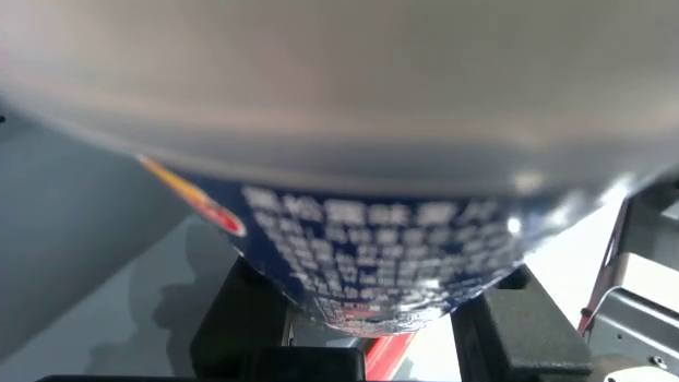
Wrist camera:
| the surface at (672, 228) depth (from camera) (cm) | 39.8 |
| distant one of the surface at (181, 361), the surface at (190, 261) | surface at (190, 261) |
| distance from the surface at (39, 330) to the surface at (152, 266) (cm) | 5.8 |
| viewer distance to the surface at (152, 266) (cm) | 20.8 |
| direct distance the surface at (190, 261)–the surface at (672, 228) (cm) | 50.3 |
